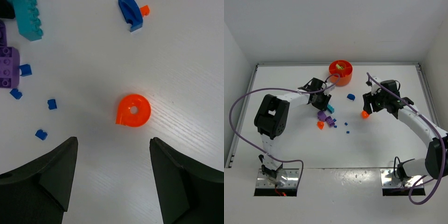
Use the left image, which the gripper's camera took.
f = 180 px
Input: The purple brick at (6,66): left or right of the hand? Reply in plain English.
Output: Horizontally, the purple brick at (6,66) is offset from the gripper to the left.
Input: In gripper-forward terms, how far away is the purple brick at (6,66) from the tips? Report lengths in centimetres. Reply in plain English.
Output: In the pointing direction, the distance still to close between the jaws and the purple brick at (6,66) is 15.4 centimetres.
